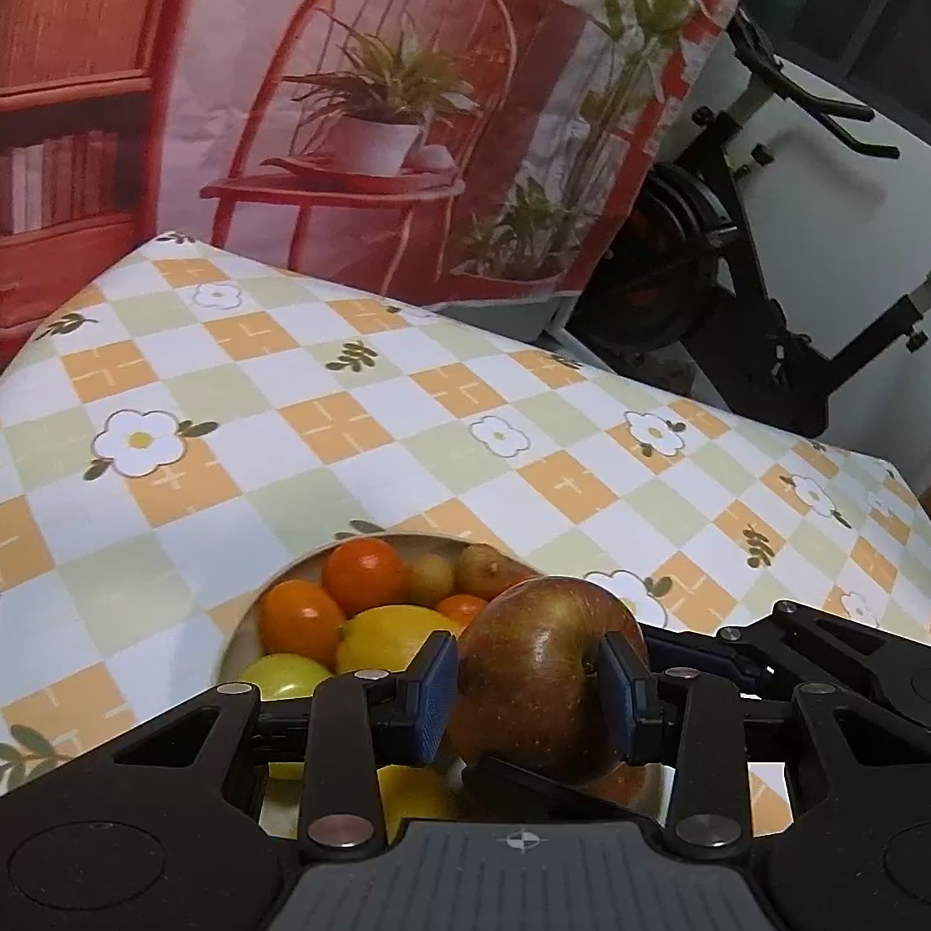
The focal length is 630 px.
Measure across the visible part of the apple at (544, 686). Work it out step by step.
Physical size ≈ 5.0 cm
Opposite edges: (528, 768), (566, 578)
Apparent size = sqrt((566 - 528)^2 + (768 - 578)^2) = 194 px
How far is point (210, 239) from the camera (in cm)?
68.0
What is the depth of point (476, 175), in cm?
92.7
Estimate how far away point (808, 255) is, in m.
1.373
